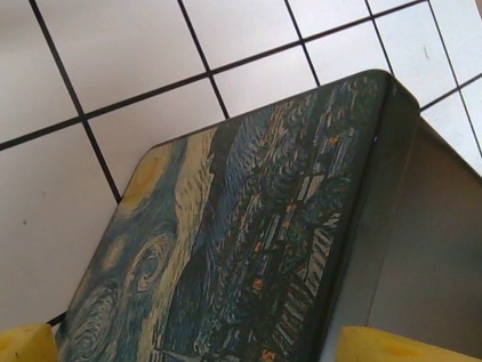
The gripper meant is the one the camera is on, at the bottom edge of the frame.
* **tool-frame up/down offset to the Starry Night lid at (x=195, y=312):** down 4 centimeters
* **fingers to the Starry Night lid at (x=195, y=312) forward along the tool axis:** 5 centimeters
